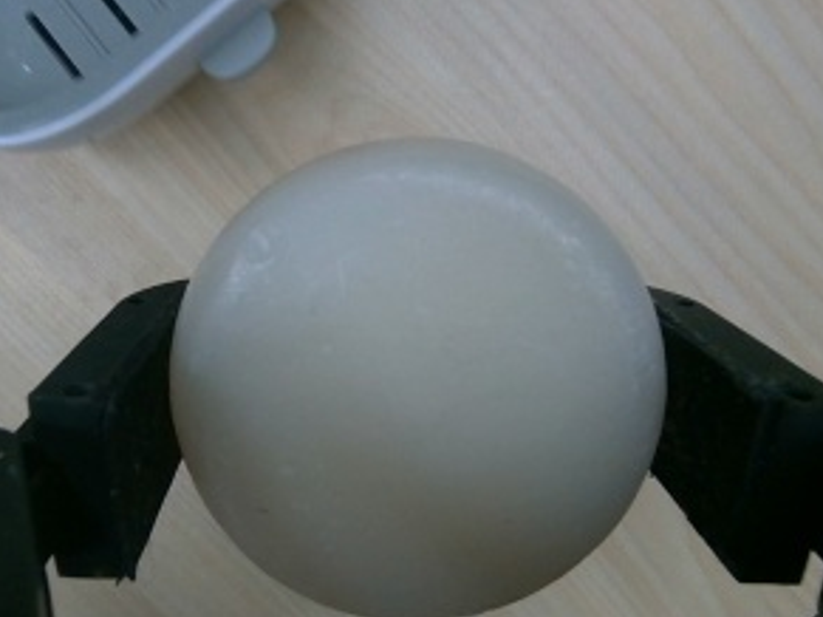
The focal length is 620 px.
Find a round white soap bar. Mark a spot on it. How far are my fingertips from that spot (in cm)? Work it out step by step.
Where the fingertips would meet: at (395, 318), depth ≈ 11.2 cm
Round white soap bar: at (419, 355), depth ≈ 7.3 cm
Ahead = object depth - fingertip depth = 7.3 - 11.2 = -3.9 cm
Right of the fingertips ≈ 0.0 cm
Down from the fingertips ≈ 0.2 cm
Total distance = sqrt(ahead^2 + right^2 + down^2) = sqrt((-3.9)^2 + 0.0^2 + 0.2^2) = 3.9 cm
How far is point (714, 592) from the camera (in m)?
0.20
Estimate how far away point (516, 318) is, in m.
0.07
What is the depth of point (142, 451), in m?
0.07
